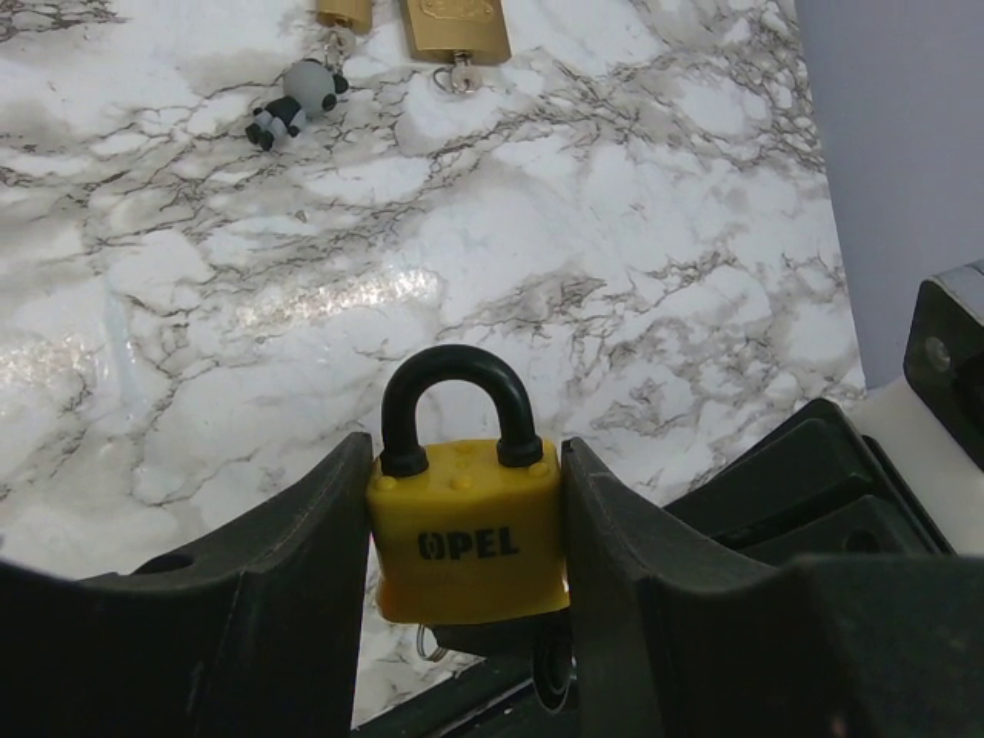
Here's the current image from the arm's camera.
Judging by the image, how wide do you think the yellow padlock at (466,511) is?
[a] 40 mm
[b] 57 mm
[a]
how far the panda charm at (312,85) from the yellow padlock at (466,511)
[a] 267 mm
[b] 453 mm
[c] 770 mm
[a]
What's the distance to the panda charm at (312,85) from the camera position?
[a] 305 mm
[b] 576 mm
[a]
